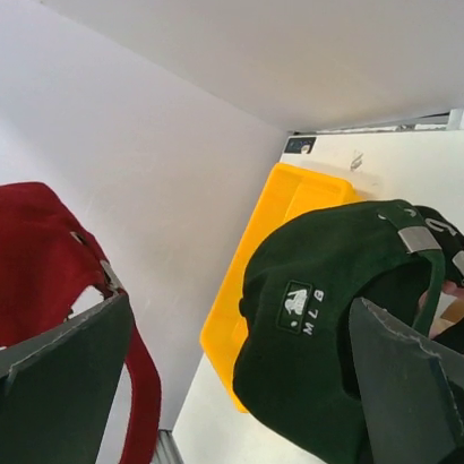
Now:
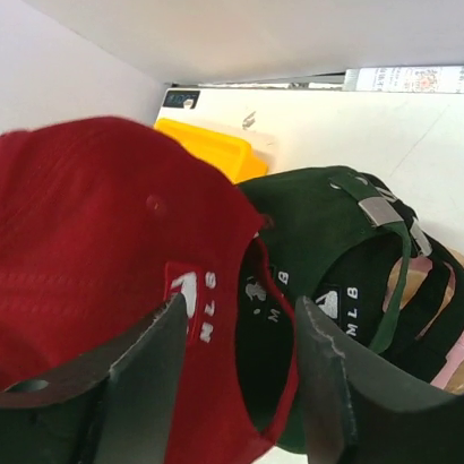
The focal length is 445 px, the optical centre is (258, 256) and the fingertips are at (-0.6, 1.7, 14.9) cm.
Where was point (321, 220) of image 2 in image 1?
[360, 246]
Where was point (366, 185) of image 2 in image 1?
[413, 216]
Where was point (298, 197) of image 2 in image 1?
[343, 226]
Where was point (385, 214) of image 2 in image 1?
[421, 242]
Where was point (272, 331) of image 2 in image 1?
[306, 342]
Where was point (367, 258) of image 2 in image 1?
[399, 282]
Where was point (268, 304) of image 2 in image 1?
[303, 318]
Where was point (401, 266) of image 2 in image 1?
[430, 290]
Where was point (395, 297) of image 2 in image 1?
[422, 319]
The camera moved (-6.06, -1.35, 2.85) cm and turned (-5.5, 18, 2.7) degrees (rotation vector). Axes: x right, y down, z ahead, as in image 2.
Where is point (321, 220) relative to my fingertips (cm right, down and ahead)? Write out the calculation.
Match in image 1: (360, 246)
Lens distortion: small
Corrected for the turn = (360, 246) rotated by (5.5, -18, -2.7) degrees = (217, 202)
Disparity in x = 217 - 321 = -104 px
Pixels from centre = 217 - 258 = -41 px
Depth = (focal length * move right - pixels from centre * move ahead) / disparity = (445 * (-6.06) - (-41) * 2.85) / (-104) = (-2696.7 - (-116.85)) / (-104) = -2579.85 / (-104) = 24.8 cm
Right of the camera = (x - centre x) * depth / focal length = (321 - 258) * 24.8 / 445 = 3.5 cm
Down from the camera = (y - centre y) * depth / focal length = (220 - 256) * 24.8 / 445 = -2.0 cm
Offset = (right, down, depth) - fingertips = (3.5, -2.0, 24.8) - (-0.6, 1.7, 14.9) = (4.1, -3.7, 9.9) cm
Between the fingers? no
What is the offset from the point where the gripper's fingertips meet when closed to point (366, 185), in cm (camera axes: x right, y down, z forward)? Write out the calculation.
Match in image 1: (413, 216)
Lens distortion: small
Corrected for the turn = (413, 216) rotated by (5.5, -18, -2.7) degrees = (265, 172)
Disparity in x = 265 - 366 = -101 px
Pixels from centre = 265 - 258 = 7 px
Depth = (focal length * move right - pixels from centre * move ahead) / disparity = (445 * (-6.06) - 7 * 2.85) / (-101) = (-2696.7 - 19.95) / (-101) = -2716.65 / (-101) = 26.9 cm
Right of the camera = (x - centre x) * depth / focal length = (366 - 258) * 26.9 / 445 = 6.5 cm
Down from the camera = (y - centre y) * depth / focal length = (185 - 256) * 26.9 / 445 = -4.3 cm
Offset = (right, down, depth) - fingertips = (6.5, -4.3, 26.9) - (-0.6, 1.7, 14.9) = (7.1, -6.0, 12.0) cm
Between the fingers? no
